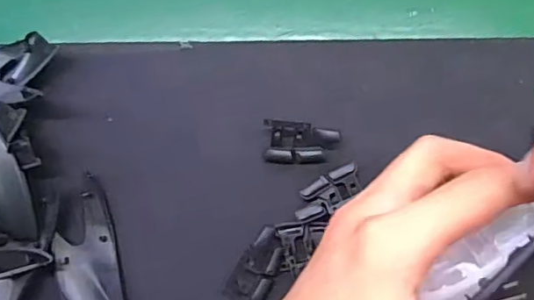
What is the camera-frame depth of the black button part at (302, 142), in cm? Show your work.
Opposite edges: (266, 130), (341, 136)
True span across the view ≈ 4.3 cm
Span in pixels = sqrt((341 - 266)^2 + (136 - 130)^2) = 75 px
Focal length ≈ 530 px
Depth = focal length * true span / span in pixels = 530 * 4.3 / 75 = 30.4 cm
